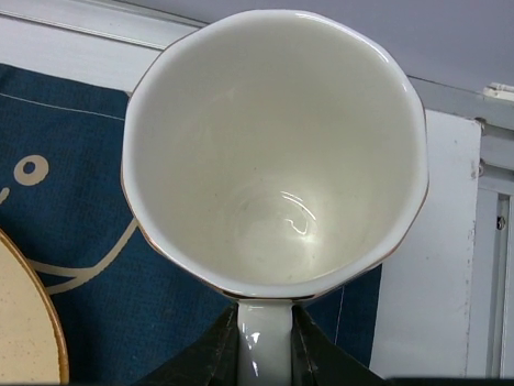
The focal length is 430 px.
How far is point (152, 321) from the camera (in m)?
0.217
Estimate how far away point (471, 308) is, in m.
0.250
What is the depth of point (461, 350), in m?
0.234
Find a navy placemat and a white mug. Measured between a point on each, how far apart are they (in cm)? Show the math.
Navy placemat: at (22, 142), depth ≈ 23.2 cm
White mug: at (276, 177), depth ≈ 16.2 cm
Offset in the image plane ≈ 13.9 cm
Depth offset = 23.2 - 16.2 = 7.0 cm
Distance = √(offset in the image plane² + depth offset²) = √(13.9² + 7.0²) = 15.6 cm
